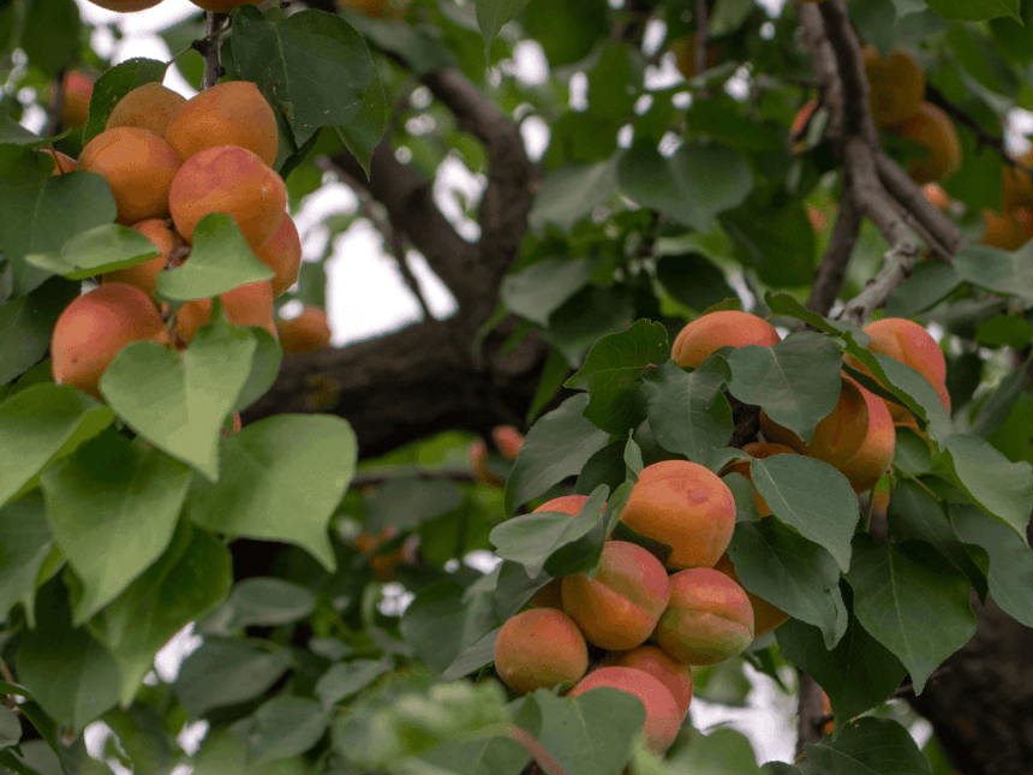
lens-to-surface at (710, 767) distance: 59.0 cm
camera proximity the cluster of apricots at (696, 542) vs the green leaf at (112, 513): the green leaf
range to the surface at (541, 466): 86.7 cm
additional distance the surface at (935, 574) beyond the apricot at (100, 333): 18.2 cm
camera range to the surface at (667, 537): 76.5 cm
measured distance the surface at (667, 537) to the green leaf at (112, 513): 24.8 cm
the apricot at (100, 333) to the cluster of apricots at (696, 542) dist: 26.6 cm
